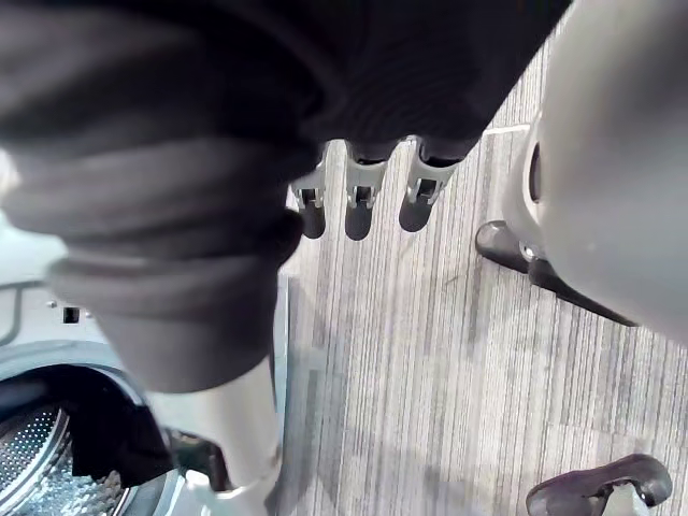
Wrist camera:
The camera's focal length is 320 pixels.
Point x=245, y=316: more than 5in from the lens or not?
No
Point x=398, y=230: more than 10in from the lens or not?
Yes
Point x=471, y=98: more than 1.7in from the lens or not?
Yes
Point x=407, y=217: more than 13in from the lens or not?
No
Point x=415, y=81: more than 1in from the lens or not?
Yes
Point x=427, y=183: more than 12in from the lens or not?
No
